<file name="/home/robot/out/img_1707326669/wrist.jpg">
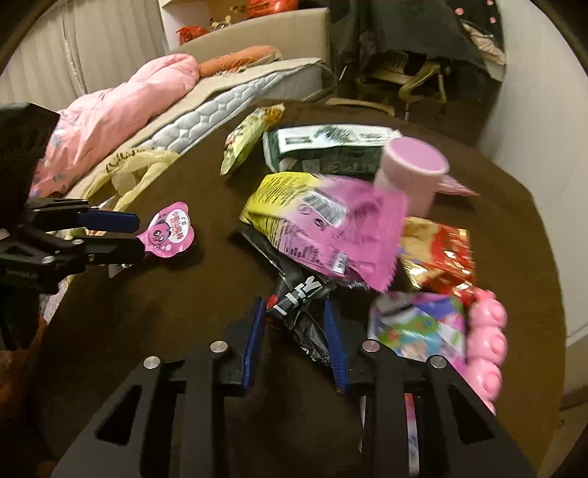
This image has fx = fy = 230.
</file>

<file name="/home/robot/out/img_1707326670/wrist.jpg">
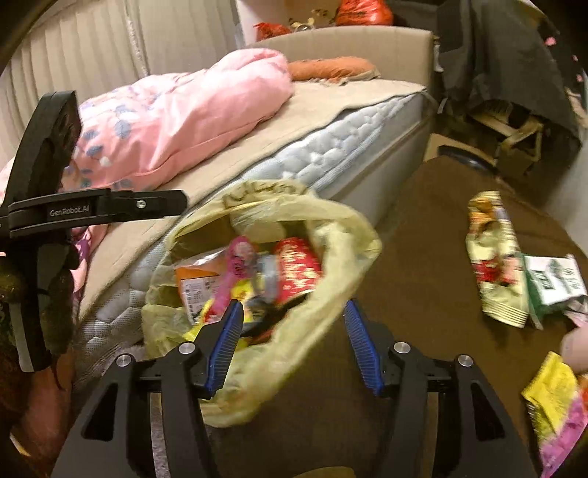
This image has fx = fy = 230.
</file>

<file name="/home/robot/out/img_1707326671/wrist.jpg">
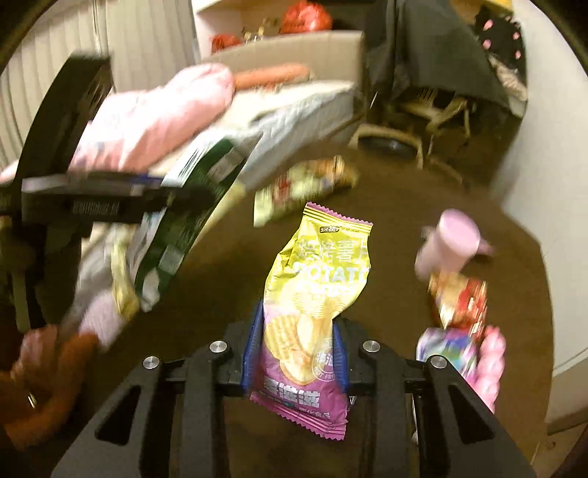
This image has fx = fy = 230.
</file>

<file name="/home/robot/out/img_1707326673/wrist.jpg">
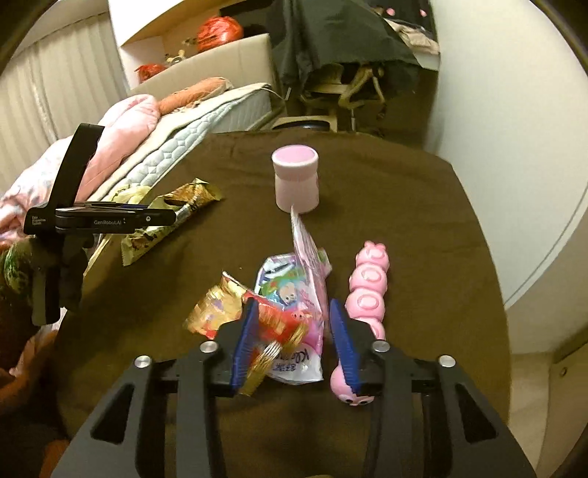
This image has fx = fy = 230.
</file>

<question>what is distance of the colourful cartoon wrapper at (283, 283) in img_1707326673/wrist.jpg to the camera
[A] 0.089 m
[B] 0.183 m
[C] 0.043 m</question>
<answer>[B]</answer>
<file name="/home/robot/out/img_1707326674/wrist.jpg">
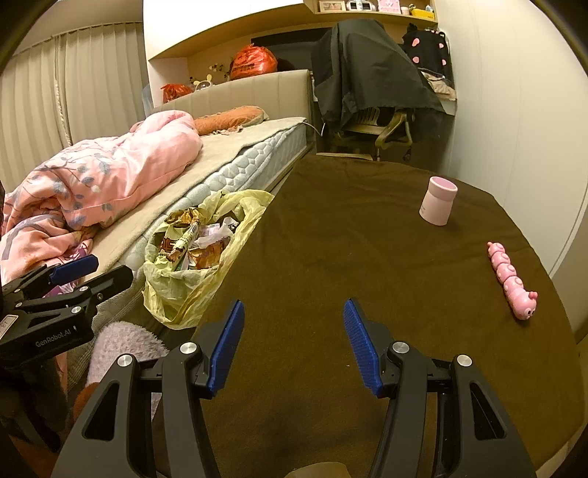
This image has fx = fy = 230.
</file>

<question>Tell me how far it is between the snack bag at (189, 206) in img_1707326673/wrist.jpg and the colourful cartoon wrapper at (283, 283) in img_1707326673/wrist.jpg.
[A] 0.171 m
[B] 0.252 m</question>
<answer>[A]</answer>
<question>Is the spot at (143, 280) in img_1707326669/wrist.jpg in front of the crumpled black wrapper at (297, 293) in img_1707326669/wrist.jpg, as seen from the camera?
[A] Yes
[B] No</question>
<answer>[B]</answer>
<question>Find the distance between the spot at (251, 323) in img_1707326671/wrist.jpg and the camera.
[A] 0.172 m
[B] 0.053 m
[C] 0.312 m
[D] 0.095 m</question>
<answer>[D]</answer>
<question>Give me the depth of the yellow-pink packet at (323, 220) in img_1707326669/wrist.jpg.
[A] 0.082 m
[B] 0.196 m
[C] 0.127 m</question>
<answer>[C]</answer>
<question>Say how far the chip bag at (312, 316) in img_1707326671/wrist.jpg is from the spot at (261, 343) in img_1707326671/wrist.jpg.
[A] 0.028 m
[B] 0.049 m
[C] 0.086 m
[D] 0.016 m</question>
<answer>[A]</answer>
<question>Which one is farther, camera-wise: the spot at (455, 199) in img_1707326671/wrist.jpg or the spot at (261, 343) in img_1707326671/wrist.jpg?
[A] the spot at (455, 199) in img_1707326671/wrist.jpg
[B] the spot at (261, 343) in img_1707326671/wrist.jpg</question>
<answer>[A]</answer>
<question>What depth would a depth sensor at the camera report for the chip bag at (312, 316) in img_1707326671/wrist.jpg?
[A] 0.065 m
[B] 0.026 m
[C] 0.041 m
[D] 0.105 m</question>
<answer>[D]</answer>
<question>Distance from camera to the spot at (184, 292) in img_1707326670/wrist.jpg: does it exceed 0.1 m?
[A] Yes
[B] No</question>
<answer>[A]</answer>
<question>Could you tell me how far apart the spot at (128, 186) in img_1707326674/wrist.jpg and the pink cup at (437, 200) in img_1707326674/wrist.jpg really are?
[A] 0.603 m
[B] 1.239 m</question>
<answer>[A]</answer>
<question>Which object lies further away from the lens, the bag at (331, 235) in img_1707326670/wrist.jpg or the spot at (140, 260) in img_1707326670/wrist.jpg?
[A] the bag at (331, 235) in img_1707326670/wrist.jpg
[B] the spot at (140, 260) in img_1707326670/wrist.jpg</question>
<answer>[B]</answer>
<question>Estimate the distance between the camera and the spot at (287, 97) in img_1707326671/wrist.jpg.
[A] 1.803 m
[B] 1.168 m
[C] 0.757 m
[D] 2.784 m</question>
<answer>[C]</answer>
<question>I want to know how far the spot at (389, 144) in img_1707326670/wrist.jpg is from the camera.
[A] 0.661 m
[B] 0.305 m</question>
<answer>[A]</answer>
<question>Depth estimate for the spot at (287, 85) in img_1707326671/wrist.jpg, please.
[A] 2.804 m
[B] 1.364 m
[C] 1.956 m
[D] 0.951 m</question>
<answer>[D]</answer>
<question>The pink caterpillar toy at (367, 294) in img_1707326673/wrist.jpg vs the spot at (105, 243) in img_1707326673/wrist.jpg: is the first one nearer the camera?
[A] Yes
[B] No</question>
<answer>[A]</answer>
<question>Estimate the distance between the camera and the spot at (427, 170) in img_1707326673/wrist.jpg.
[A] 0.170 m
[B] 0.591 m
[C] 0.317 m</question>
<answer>[C]</answer>
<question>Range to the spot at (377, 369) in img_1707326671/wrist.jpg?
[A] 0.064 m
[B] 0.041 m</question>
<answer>[A]</answer>
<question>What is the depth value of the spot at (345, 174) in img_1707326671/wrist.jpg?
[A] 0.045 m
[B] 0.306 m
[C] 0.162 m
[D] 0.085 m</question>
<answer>[B]</answer>
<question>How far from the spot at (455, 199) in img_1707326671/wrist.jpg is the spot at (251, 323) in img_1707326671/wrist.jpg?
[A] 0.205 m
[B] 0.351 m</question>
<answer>[B]</answer>
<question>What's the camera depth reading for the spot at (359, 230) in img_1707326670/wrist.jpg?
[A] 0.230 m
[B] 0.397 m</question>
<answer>[A]</answer>
